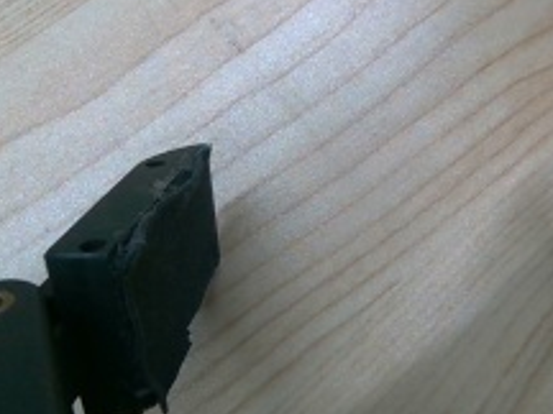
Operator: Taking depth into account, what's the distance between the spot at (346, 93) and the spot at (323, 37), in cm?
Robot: 1.4 cm
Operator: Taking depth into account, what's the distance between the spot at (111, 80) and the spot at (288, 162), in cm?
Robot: 4.0 cm
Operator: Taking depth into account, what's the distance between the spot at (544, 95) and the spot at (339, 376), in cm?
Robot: 6.8 cm
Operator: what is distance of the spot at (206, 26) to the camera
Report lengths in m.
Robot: 0.119 m
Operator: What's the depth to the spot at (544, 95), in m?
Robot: 0.106 m
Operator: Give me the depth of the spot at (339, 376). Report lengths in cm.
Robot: 9.8 cm
